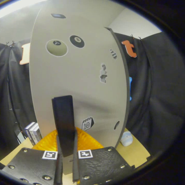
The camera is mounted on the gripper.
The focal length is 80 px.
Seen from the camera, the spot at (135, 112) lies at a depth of 33.7 in.
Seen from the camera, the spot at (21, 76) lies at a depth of 22.0 in.
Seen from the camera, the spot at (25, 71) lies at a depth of 22.5 in.
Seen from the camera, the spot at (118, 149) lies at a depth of 17.5 in.
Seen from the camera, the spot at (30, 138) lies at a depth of 14.1 in.
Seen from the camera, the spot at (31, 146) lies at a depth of 15.1 in.
